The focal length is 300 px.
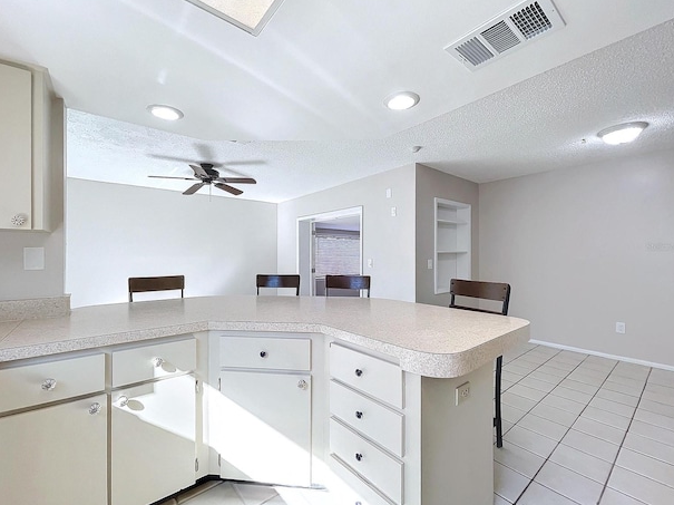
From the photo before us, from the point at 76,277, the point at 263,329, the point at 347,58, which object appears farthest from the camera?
the point at 76,277

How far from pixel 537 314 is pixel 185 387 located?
456 cm

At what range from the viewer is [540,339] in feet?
13.9

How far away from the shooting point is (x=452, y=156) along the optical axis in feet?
11.4

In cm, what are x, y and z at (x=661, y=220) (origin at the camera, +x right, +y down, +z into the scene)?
(358, -36, 333)

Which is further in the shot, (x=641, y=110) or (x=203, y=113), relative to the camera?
(x=641, y=110)

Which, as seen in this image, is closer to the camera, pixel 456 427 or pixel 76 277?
pixel 456 427

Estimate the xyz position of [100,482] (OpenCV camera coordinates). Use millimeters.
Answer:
(-1018, 985, 1272)

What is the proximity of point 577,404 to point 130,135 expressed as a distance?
4720 mm

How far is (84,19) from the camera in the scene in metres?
1.06

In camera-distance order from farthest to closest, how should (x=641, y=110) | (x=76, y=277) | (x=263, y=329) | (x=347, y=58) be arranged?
(x=76, y=277) > (x=641, y=110) > (x=263, y=329) > (x=347, y=58)

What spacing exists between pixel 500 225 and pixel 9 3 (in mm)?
5172

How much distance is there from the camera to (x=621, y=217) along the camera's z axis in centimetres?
359

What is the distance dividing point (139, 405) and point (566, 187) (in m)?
5.00

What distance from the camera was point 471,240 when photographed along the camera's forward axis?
15.3 feet

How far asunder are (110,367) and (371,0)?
1776 millimetres

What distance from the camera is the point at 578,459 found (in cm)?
191

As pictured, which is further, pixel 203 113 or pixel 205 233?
pixel 205 233

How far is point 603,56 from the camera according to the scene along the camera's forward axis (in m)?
1.73

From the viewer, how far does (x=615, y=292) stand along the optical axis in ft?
12.0

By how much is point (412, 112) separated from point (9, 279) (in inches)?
95.1

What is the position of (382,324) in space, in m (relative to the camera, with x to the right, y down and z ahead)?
(0.21, 0.34, 1.41)

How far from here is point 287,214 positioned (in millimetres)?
6149
